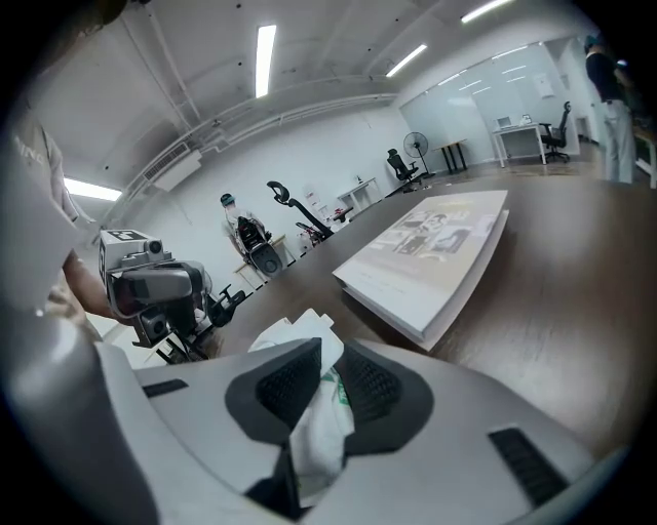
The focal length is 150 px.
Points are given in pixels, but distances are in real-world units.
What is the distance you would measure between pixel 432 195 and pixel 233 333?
2.261 feet

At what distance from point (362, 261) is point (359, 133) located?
460.1 centimetres

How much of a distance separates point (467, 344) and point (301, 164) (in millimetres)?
3780

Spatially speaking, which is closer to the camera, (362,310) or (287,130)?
(362,310)

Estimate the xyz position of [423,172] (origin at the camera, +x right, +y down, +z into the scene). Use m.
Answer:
(2.839, -2.842, 4.046)

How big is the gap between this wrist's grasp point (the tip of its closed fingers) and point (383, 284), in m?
0.089

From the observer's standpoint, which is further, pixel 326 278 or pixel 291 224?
pixel 291 224

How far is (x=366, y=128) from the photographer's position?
10.914 feet

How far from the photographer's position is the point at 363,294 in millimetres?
169

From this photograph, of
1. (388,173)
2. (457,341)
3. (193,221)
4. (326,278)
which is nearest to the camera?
(457,341)

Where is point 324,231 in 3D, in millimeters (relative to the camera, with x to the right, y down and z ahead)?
(-57, -236, 1120)

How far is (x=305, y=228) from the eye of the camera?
267.9 centimetres

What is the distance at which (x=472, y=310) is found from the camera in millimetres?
115

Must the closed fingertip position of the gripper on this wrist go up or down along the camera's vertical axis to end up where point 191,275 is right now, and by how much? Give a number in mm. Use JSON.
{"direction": "up", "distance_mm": 42}

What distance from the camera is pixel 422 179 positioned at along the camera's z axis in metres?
3.830

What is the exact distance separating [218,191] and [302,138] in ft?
7.044

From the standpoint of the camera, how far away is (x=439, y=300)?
0.355ft

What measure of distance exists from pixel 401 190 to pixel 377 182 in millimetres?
997

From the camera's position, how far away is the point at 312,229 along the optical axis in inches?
107.68

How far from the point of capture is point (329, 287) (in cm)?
29.7

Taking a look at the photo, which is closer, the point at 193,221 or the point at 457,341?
the point at 457,341

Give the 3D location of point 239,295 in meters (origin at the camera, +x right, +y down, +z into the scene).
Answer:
(-1.411, 0.494, 2.123)

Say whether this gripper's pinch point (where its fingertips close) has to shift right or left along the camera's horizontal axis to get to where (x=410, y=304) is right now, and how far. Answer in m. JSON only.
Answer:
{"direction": "right", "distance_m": 0.074}

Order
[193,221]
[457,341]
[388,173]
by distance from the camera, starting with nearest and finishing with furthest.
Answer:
[457,341] < [193,221] < [388,173]

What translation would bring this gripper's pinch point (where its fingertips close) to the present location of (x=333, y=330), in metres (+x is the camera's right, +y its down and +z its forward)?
(0.008, 0.037, 0.091)

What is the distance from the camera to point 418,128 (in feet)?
10.852

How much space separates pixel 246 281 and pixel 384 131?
209.20 inches
